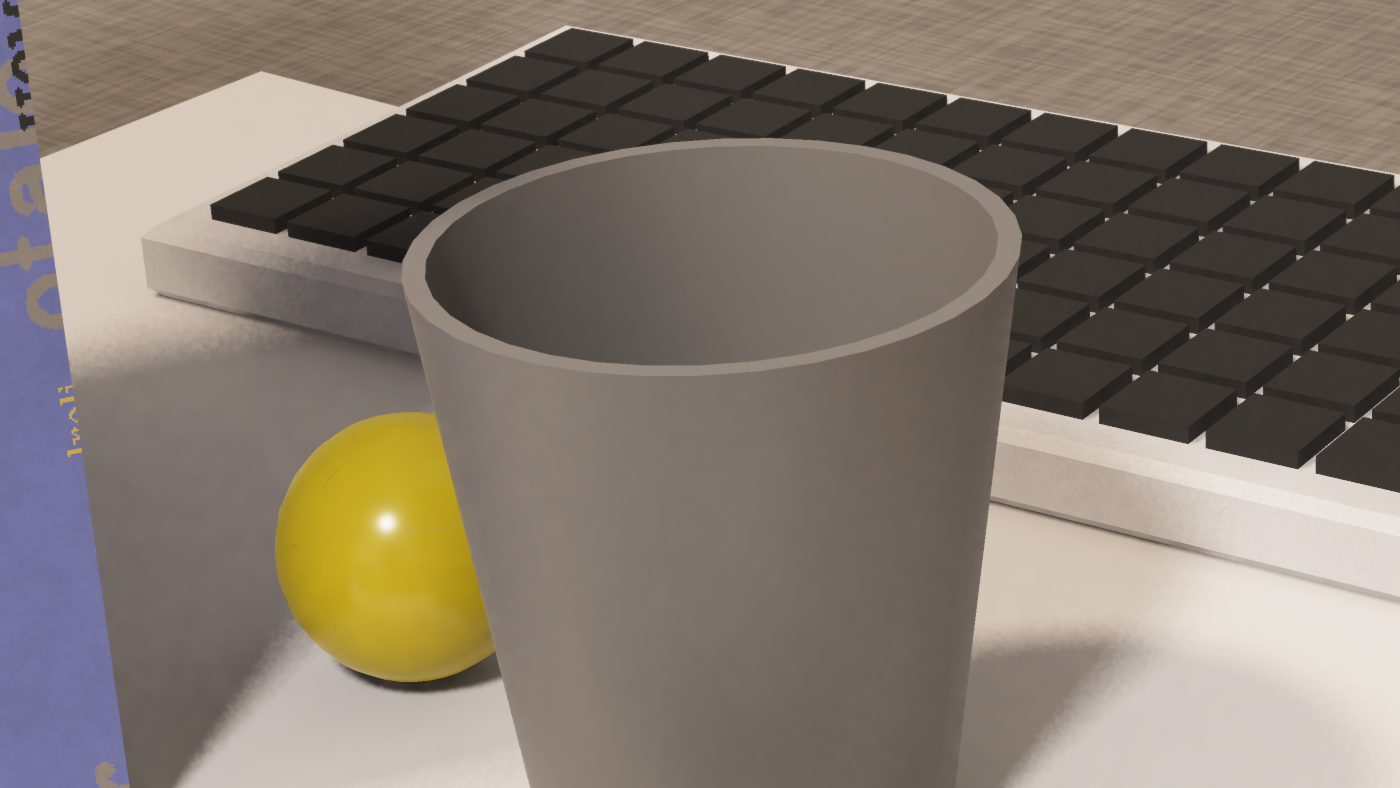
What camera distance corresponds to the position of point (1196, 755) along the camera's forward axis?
0.521 meters

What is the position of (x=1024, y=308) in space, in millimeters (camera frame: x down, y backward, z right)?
(-14, -626, 55)

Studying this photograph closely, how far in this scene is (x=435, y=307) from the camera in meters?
0.462

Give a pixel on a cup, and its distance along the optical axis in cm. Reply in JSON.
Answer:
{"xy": [726, 492], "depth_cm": 44.7}

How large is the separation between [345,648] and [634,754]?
0.267 ft

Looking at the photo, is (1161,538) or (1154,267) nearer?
(1161,538)

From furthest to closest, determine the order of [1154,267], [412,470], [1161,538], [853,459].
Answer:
[1154,267] > [1161,538] > [412,470] > [853,459]

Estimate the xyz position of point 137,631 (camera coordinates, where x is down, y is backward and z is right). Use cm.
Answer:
(3.7, -57.5, -8.7)

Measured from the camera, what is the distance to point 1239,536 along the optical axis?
0.570m

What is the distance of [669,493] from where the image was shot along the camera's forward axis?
1.470ft

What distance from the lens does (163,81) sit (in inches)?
31.96

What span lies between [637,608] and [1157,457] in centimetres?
14.3

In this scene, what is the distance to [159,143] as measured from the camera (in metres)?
0.774

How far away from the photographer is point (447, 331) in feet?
1.493

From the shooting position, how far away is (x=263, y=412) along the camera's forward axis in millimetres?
647

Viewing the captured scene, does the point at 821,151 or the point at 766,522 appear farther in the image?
the point at 821,151

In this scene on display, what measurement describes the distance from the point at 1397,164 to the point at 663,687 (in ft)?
1.001

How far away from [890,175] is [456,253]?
0.195ft
